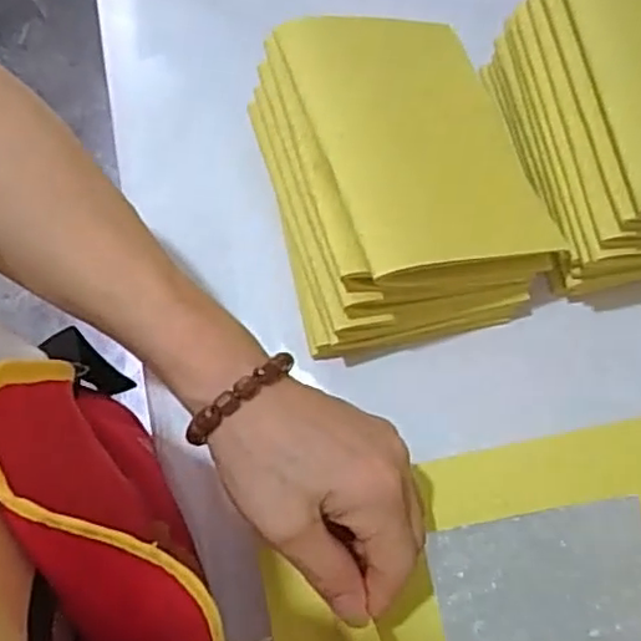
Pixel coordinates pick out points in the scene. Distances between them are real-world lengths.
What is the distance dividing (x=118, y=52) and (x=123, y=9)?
1.45 inches

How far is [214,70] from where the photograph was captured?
0.50 m

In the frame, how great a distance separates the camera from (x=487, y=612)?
34.7 cm

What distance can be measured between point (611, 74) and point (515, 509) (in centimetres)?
22.1

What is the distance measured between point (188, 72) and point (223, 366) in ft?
0.91

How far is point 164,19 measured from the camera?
508 mm

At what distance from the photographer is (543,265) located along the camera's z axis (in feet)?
1.31

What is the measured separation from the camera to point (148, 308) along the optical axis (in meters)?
0.30

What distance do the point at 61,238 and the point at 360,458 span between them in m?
0.14

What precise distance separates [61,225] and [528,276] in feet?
0.78

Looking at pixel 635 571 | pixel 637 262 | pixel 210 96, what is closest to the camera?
pixel 635 571

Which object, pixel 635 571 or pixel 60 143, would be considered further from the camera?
pixel 635 571

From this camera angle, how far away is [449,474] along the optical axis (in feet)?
1.20

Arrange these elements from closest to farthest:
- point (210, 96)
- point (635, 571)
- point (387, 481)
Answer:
point (387, 481) < point (635, 571) < point (210, 96)

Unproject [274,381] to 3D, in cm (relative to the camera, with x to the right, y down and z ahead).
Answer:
(-1.8, 2.4, 30.1)

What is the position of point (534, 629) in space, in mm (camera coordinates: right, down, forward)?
(98, 141, 344)

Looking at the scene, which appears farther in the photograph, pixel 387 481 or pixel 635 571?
pixel 635 571

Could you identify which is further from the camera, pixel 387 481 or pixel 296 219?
pixel 296 219

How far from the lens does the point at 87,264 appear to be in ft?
0.97

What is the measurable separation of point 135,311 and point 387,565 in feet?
0.46

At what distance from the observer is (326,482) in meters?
0.28

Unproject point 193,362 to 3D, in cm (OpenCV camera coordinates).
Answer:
(-4.9, 1.6, 29.4)

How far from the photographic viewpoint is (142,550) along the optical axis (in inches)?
7.15
